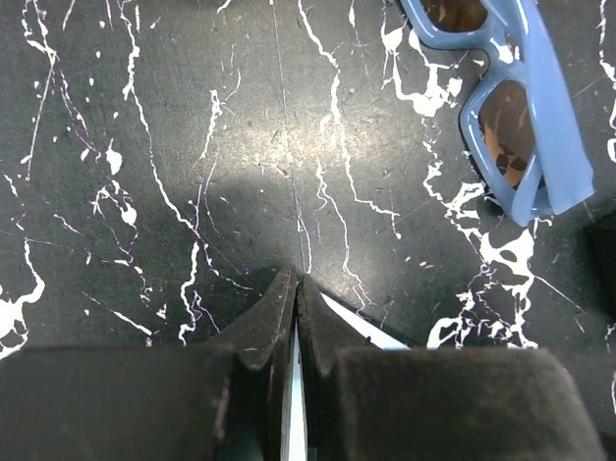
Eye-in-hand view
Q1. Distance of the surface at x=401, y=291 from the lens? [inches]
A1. 6.9

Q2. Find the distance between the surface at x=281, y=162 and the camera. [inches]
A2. 6.3

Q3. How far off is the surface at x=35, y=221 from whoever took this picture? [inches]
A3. 5.8

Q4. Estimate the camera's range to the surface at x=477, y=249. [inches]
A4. 7.0

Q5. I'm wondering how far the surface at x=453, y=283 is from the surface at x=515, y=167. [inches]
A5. 2.4

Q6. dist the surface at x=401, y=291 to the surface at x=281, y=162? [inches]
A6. 3.1

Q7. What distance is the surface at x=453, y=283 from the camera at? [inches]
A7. 7.0

